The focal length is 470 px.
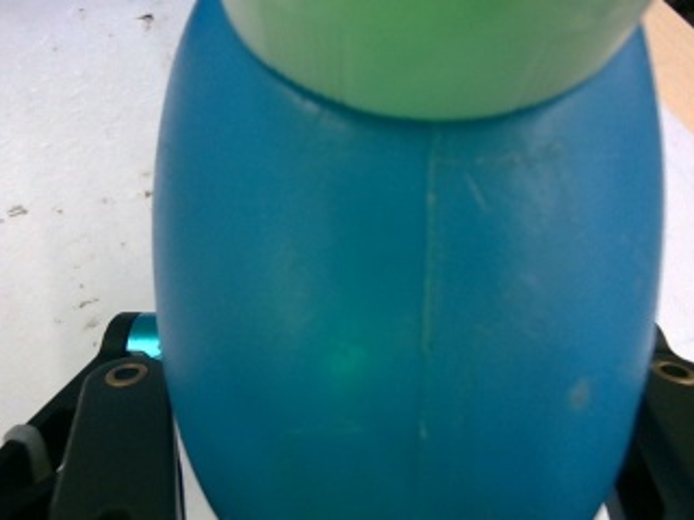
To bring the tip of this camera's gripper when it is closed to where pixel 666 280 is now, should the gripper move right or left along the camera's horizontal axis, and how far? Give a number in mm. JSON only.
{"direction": "right", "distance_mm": 145}

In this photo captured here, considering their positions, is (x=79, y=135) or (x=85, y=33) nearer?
(x=79, y=135)

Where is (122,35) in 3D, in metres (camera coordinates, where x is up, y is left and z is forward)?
(0.135, 0.135, 0.274)

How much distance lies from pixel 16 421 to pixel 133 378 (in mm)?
152

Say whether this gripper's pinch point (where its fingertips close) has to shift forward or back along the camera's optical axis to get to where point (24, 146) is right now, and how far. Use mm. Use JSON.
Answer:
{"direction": "forward", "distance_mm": 124}

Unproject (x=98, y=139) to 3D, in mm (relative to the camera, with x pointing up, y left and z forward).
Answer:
(64, 131, 241)

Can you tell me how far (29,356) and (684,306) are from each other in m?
0.29

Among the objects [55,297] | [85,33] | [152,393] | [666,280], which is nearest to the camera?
[152,393]

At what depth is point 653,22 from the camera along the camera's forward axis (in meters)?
0.33

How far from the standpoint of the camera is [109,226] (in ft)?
0.72

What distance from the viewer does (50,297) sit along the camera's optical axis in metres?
0.20

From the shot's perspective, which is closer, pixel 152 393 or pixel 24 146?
pixel 152 393

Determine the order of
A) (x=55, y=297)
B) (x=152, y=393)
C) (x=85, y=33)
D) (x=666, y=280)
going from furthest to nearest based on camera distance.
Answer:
1. (x=85, y=33)
2. (x=666, y=280)
3. (x=55, y=297)
4. (x=152, y=393)

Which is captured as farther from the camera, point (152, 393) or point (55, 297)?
point (55, 297)

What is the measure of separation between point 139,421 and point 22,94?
0.27 meters

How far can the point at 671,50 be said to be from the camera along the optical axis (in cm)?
32.1

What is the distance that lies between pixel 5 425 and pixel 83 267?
7.2 cm

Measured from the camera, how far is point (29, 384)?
18.7cm

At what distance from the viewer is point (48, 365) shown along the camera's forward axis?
19.0cm

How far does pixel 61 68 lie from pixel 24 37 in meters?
0.04

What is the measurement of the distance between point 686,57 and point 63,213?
387mm

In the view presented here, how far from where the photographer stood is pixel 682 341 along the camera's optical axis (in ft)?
0.70

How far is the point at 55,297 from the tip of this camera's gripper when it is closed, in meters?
0.16

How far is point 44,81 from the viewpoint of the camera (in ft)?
0.84

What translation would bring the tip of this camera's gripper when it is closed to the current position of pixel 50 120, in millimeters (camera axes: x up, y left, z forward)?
(82, 162, 132)

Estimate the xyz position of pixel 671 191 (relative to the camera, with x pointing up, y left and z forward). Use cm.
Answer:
(3.5, -16.4, 24.7)

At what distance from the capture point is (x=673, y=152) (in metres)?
0.26
